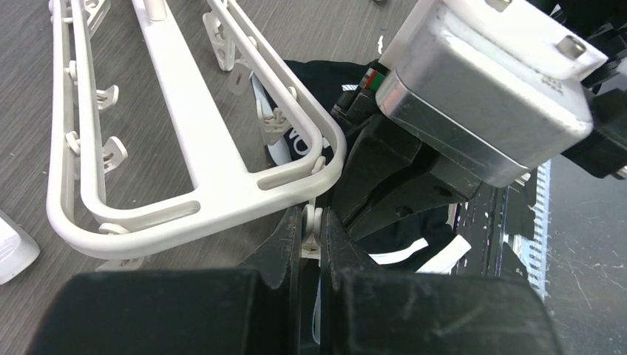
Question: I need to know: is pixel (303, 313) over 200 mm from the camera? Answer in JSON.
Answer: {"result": false}

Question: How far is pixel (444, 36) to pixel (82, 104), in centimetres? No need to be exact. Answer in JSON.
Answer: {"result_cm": 16}

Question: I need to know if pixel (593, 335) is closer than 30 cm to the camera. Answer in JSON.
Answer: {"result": false}

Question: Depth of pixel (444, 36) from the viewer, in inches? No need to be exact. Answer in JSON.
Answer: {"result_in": 3}

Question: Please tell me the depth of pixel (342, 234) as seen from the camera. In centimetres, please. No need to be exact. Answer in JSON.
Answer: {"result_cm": 11}

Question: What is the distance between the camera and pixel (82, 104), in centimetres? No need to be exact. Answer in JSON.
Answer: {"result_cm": 15}

